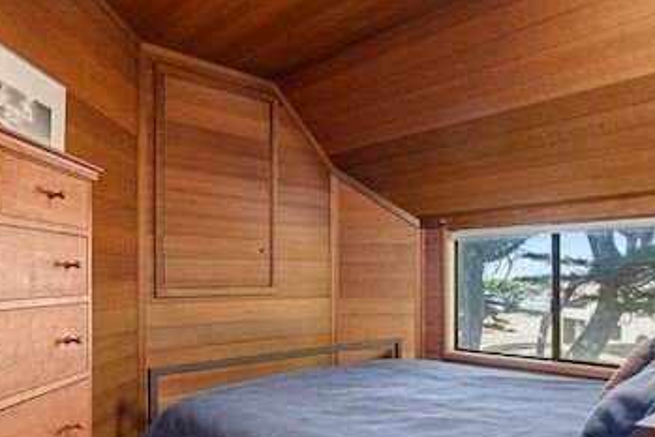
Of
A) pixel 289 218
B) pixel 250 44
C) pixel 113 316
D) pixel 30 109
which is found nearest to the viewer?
pixel 30 109

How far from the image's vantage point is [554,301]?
3.62 meters

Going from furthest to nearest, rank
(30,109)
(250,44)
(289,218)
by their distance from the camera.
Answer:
(289,218) → (250,44) → (30,109)

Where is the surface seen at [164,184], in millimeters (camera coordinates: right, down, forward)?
(-948, -182, 3244)

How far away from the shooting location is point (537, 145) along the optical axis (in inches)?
120

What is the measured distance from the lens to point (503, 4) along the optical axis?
2.50 m

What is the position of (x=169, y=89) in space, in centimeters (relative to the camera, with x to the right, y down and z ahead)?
(-92, -74, 334)

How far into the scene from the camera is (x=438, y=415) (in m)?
2.05

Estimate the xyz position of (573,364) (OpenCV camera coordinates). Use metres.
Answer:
(1.62, 0.97, 3.43)

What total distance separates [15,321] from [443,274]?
342cm

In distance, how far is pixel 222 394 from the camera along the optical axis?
7.95ft

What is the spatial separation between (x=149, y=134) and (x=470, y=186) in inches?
80.6

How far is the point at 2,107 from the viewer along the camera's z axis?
200 cm

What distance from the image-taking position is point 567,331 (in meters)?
3.54

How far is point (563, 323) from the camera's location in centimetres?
357

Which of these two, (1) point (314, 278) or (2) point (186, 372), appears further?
(1) point (314, 278)

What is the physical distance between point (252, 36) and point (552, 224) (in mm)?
2193

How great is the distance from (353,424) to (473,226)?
7.56 feet

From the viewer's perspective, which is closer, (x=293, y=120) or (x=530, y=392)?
(x=530, y=392)

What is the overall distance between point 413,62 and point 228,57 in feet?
3.78

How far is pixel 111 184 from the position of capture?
2819 mm

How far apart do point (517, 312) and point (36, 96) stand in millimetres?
3201

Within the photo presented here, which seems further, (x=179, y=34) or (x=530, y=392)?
(x=179, y=34)
